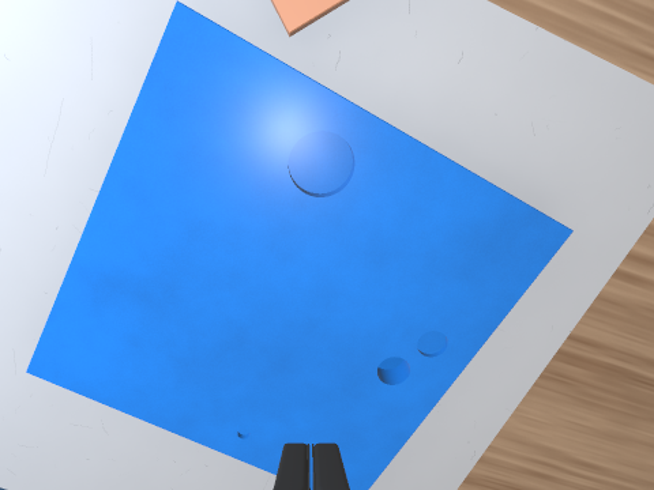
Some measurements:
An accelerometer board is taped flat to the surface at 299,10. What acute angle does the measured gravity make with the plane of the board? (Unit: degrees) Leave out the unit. 90
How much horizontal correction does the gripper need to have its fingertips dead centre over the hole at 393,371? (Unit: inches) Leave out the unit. 2
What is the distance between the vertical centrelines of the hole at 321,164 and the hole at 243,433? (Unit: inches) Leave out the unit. 6
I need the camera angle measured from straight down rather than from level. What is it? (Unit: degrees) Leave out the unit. 20
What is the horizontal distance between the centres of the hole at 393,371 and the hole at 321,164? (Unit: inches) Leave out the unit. 5
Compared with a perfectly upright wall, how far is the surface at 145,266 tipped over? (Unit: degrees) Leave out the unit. 90
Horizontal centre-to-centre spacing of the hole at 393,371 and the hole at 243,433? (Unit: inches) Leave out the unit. 4
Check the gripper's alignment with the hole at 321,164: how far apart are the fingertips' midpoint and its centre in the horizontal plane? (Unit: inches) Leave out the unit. 4
